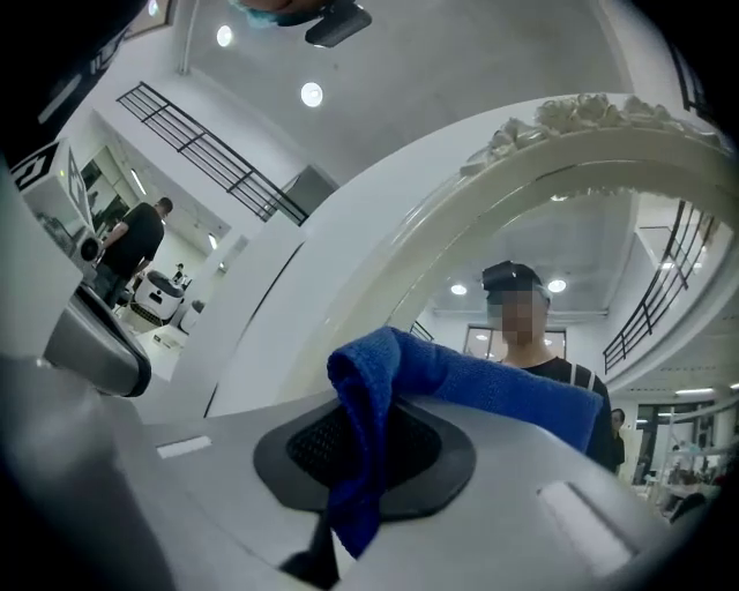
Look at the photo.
Input: Please report the distance between the lens and pixel [412, 292]. Round it. Spell it out.
Output: sixteen centimetres
Input: Please compute the straight-line distance between pixel [327, 321] and pixel [402, 353]. Round it. Spell it out.
Output: eight centimetres
Input: Okay, pixel [363, 446] versus pixel [282, 218]: which one's closer to the camera?
Output: pixel [363, 446]
Input: How far away from the viewer does pixel [327, 321] sit? Round it. Spell it out.
Output: fifteen centimetres
